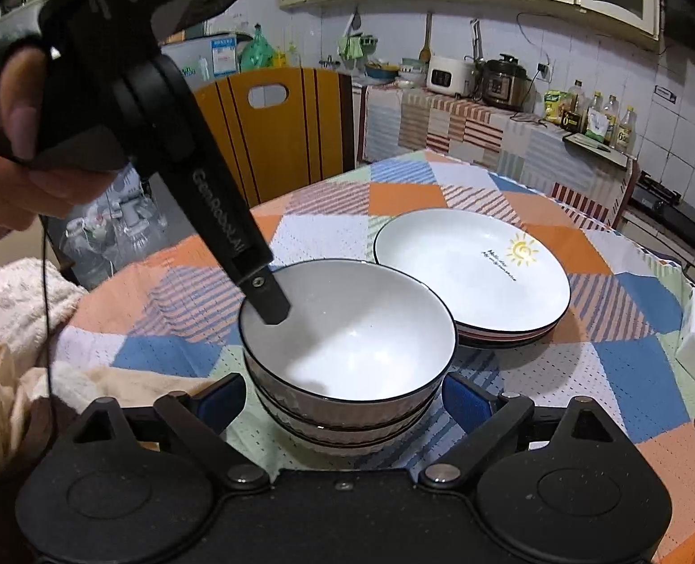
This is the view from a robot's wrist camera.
1. What is the direct line distance between the patchwork cloth at pixel (615,362) and the spot at pixel (163,308)? Reply in plain English.
Straight line: 48.8cm.
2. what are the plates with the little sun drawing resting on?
they're on the table covered with the patchwork cloth.
3. Who's closer to the camera, the spot at pixel (521,82) or the patchwork cloth at pixel (615,362)? Reply in plain English.
The nearer one is the patchwork cloth at pixel (615,362).
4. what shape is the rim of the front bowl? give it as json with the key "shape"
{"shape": "round"}
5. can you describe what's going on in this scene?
a black gripper is positioned around a stack of white bowls with dark rims on a colourful patchwork tablecloth, with some plates just behind. a hand is holding a black device at the upper left. in the background there's a yellow chair and a kitchen counter with cookers and bottles.
